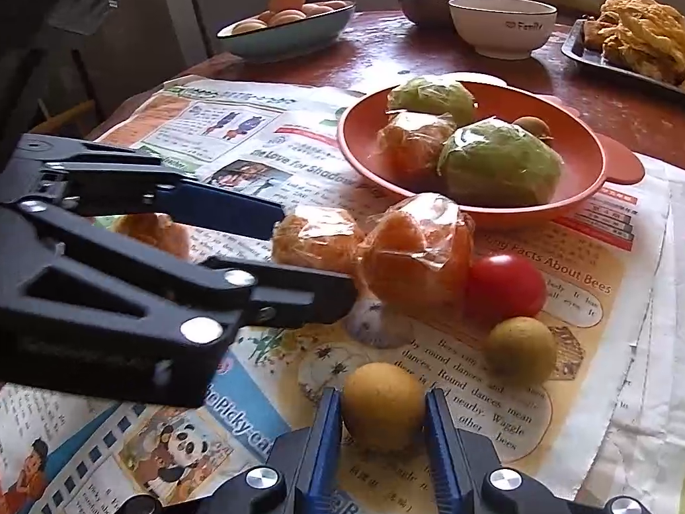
**Question:** Turn this picture through a full turn: is the red tomato at pixel 506,285 then on the left or right of it? Return JSON.
**Answer:** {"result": "right"}

**Question:** If a crop box centered on the small tan round fruit at pixel 381,395 were slid until it was centered on the red tomato at pixel 506,285, would it slide right or left? Return JSON.
**Answer:** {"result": "right"}

